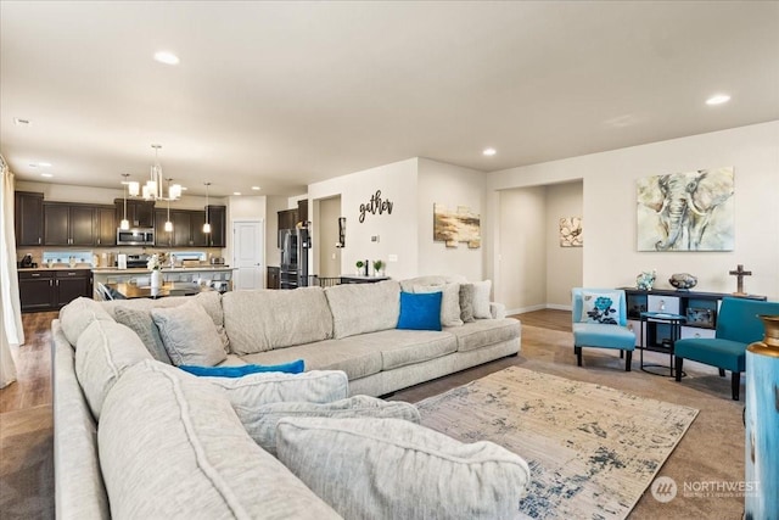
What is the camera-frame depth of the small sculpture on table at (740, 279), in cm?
429.1
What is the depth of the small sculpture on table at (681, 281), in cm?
466.4
